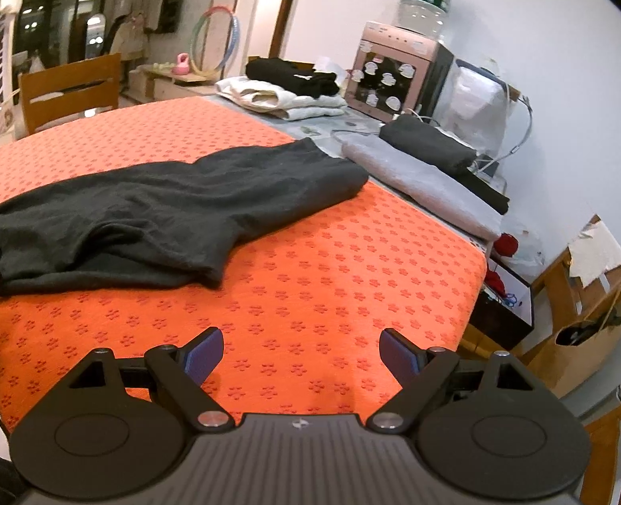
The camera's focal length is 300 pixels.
From where the picture was taken, the surface at (x=70, y=344) is about 15.8 cm away.
The depth of the surface at (x=295, y=40) is 120.7 cm.
The camera is separated from the surface at (x=544, y=334) by 67.5 cm.
The surface at (x=281, y=68) and the surface at (x=295, y=40) are 77.0 cm apart.
Of the surface at (x=149, y=239) and the surface at (x=151, y=38), the lower depth value goes to the surface at (x=149, y=239).
The camera sees the surface at (x=241, y=454) at a depth of 4.2 cm.
Seen from the camera, the surface at (x=281, y=68) lies at a depth of 68.5 cm.
